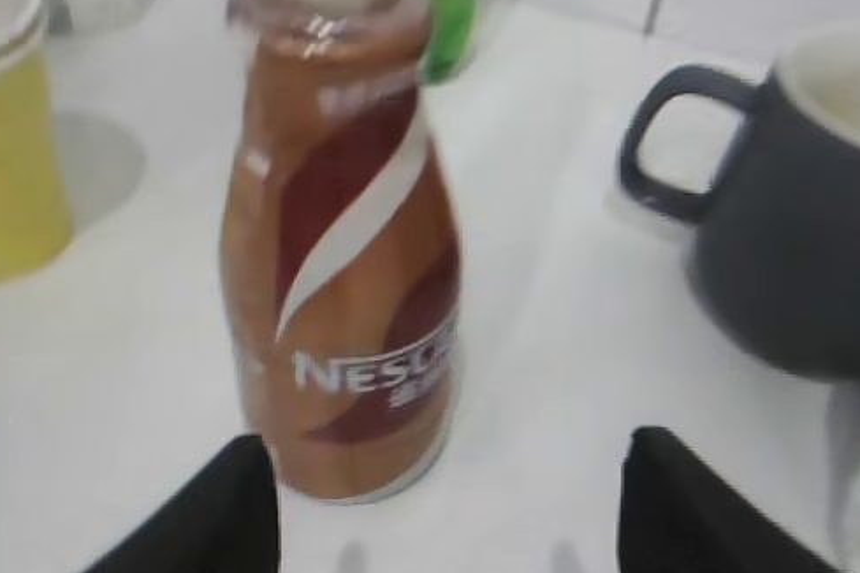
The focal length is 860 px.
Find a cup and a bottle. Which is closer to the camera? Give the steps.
Cup: at (859, 213), depth ≈ 20.8 cm
Bottle: at (340, 243), depth ≈ 14.6 cm
Compare the depths: 14.6 < 20.8
Answer: bottle
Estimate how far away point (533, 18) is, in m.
0.389
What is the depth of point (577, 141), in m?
0.315
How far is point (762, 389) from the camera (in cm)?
23.3
